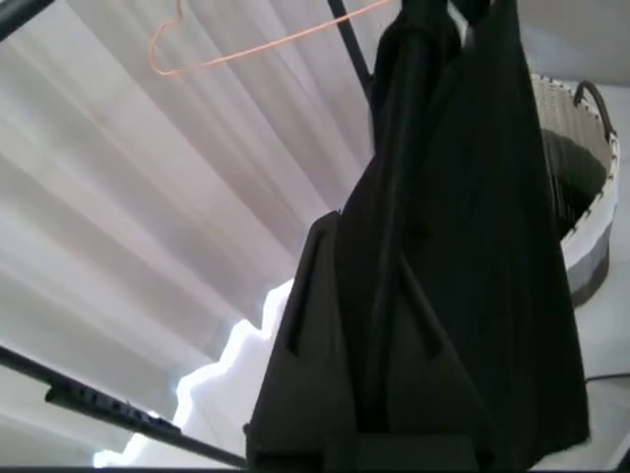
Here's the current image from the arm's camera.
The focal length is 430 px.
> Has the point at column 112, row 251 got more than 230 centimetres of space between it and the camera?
No.
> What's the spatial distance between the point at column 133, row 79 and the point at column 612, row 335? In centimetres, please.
129 centimetres.
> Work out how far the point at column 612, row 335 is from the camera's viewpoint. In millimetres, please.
1028 millimetres.
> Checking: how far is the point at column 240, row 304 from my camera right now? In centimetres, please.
148 centimetres.
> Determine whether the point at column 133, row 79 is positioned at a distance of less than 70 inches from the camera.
Yes.
